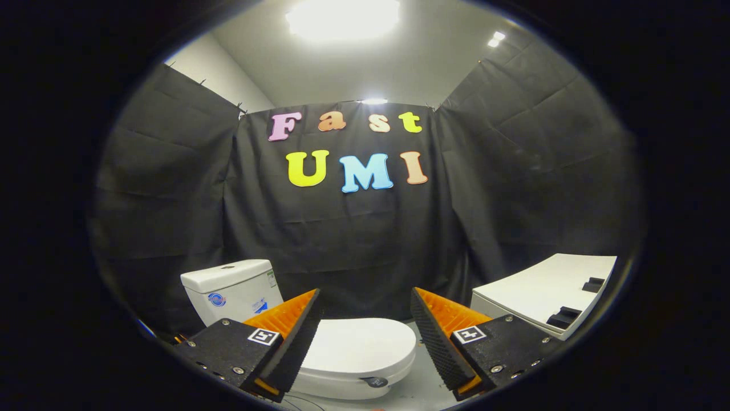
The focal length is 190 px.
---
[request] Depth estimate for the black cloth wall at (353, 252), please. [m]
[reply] About 1.19 meters
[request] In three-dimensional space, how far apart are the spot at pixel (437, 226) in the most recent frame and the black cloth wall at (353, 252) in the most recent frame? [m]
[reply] About 0.65 meters
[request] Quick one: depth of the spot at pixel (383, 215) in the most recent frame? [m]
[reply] About 1.29 meters
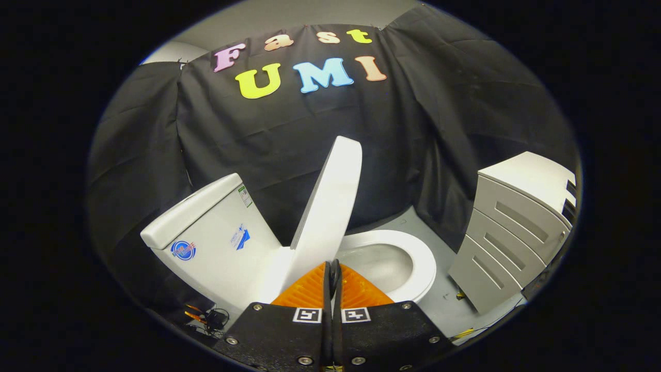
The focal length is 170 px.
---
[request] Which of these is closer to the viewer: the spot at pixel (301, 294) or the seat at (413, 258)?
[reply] The spot at pixel (301, 294)
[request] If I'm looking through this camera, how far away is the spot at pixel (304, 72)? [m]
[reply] About 0.88 meters
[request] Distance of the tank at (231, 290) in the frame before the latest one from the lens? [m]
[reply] About 0.35 meters
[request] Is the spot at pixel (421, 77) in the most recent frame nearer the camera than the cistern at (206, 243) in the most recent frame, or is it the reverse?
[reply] The cistern at (206, 243) in the most recent frame
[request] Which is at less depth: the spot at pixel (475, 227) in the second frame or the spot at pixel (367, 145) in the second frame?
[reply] The spot at pixel (475, 227) in the second frame
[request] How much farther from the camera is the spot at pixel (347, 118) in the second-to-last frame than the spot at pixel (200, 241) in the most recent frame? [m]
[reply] 1.27 meters
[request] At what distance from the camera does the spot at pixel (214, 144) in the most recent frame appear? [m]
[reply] About 0.82 meters
